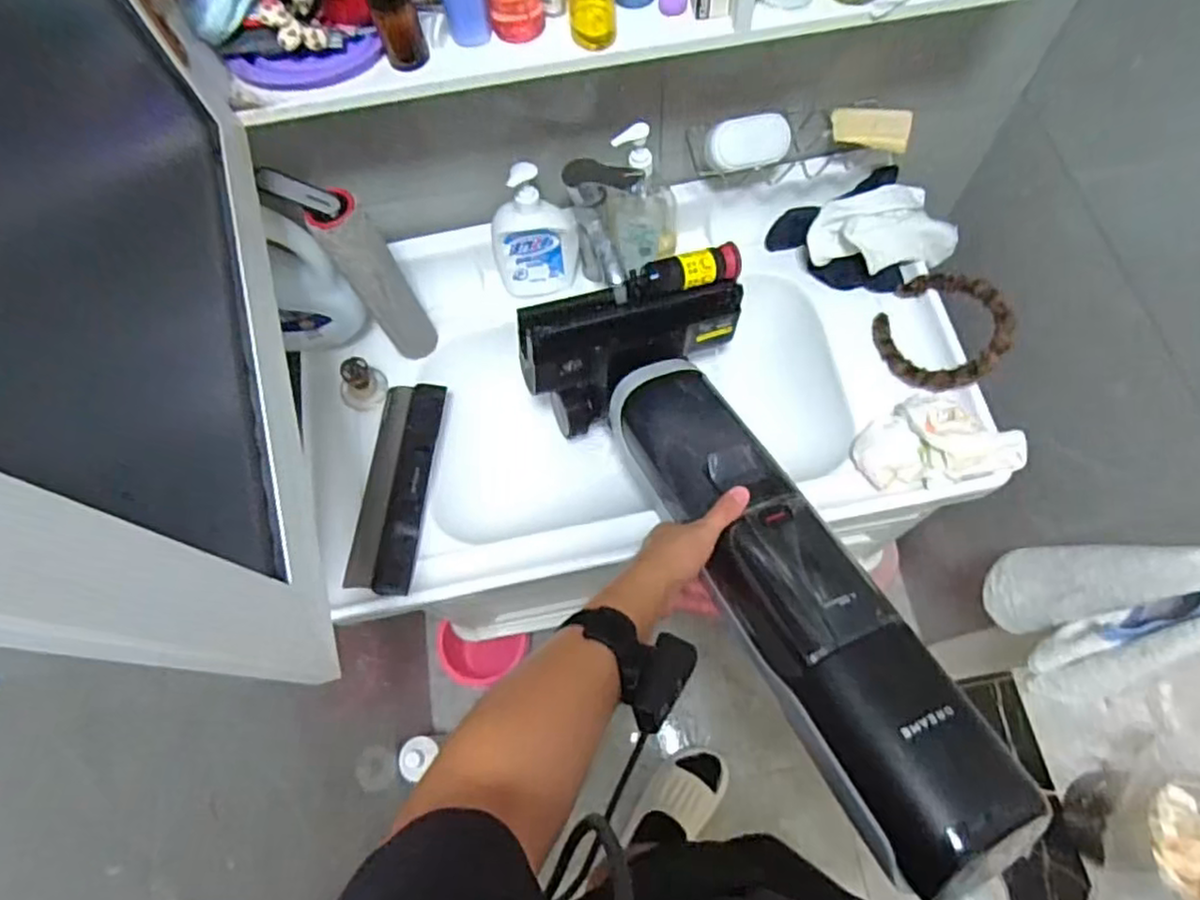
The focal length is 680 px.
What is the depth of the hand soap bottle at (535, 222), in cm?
85.5
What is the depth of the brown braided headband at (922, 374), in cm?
81.8
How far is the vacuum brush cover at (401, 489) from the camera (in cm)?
82.7
